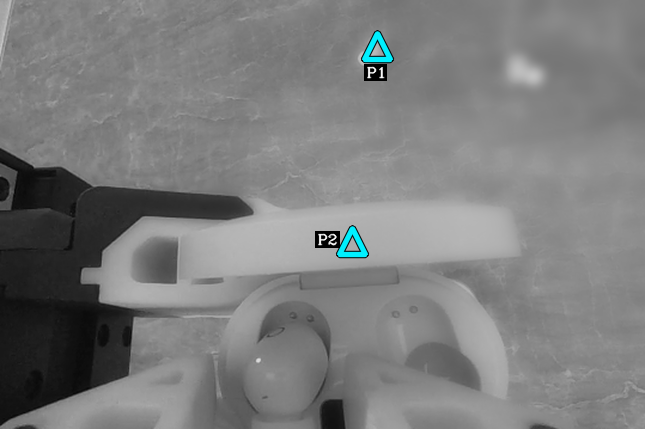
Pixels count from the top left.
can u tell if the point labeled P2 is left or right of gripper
Right.
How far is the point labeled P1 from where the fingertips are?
Around 345 millimetres.
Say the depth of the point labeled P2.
Around 69 millimetres.
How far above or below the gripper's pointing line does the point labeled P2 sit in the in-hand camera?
Up: 37 millimetres.
